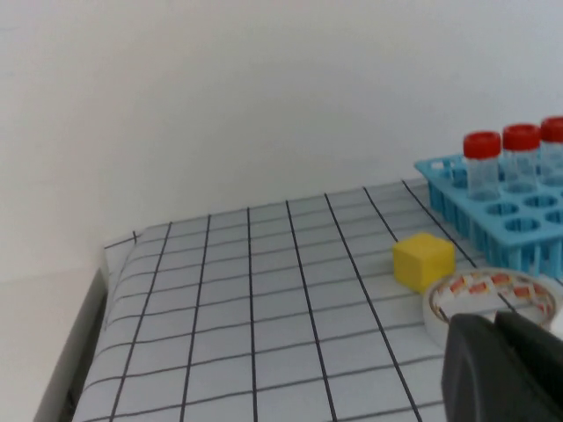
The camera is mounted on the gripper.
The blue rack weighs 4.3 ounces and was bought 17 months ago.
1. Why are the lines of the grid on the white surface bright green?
The grid lines are actually black, not bright green.
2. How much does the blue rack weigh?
4.3 ounces
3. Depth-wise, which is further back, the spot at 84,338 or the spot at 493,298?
I'd go with the spot at 84,338.
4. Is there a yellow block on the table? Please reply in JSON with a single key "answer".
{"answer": "yes"}
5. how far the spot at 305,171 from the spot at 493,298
The distance is about 32 centimeters.
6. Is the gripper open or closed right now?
I can't tell, since only a dark part that may belong to the gripper shows at the corner.
